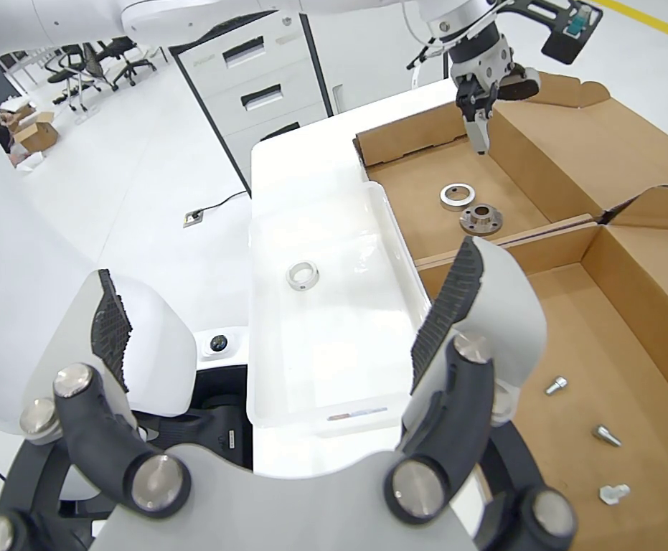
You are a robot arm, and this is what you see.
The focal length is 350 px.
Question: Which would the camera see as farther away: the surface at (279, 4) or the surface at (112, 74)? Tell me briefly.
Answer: Looks like the surface at (112, 74).

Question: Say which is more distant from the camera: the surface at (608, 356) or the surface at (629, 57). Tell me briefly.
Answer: the surface at (629, 57)

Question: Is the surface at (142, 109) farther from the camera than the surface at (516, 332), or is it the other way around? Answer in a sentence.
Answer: My answer is the surface at (142, 109).

